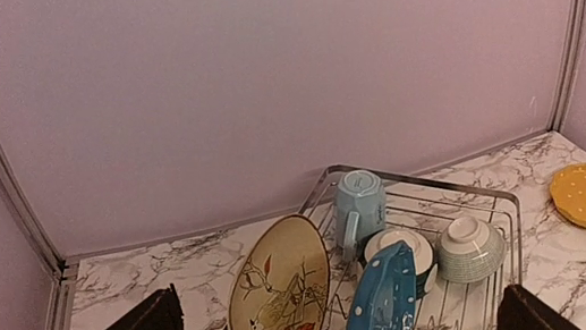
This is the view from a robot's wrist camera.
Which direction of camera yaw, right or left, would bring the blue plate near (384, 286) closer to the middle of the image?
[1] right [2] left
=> [1]
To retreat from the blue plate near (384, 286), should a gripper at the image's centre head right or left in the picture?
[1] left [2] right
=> [1]
